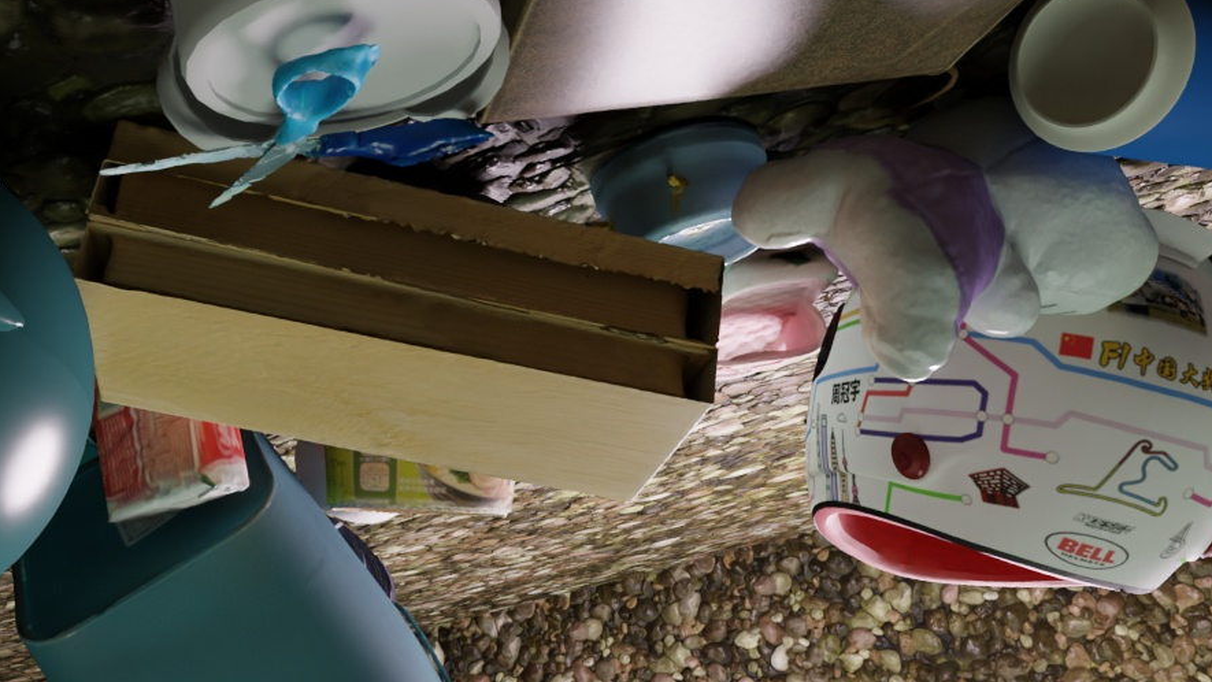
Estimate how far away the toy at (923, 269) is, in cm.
58.3
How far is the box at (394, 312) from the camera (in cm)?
53.3
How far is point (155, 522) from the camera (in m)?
0.84
